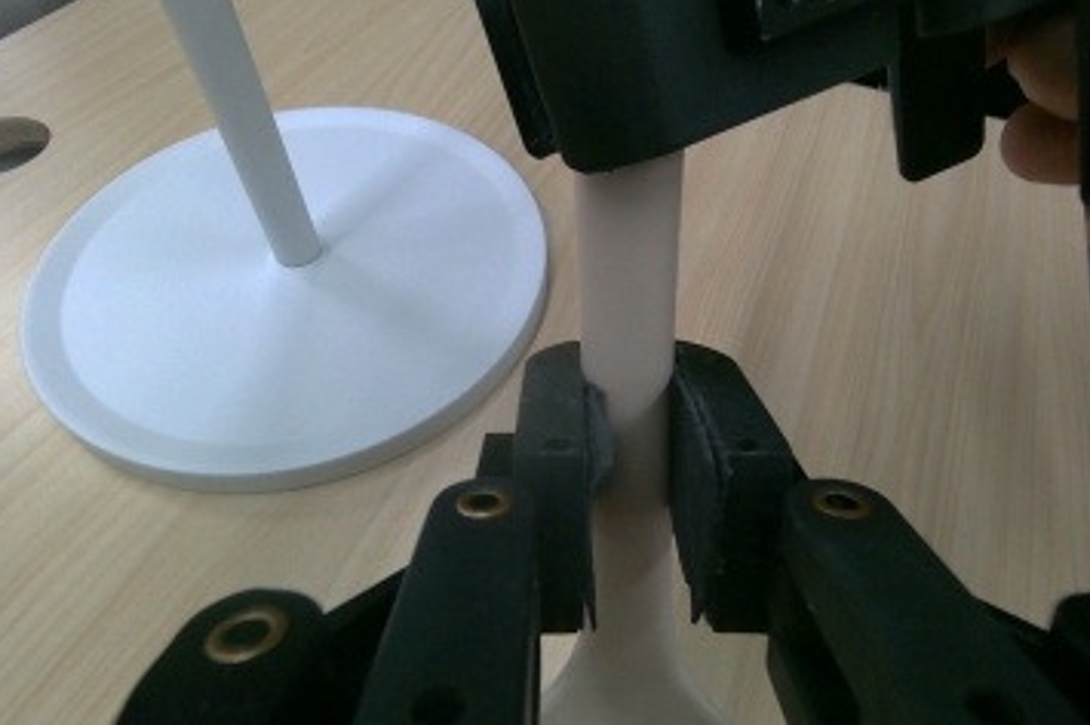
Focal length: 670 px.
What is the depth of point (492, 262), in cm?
28.1
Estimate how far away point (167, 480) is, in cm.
22.6
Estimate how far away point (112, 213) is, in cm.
29.4
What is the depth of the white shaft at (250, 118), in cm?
21.5
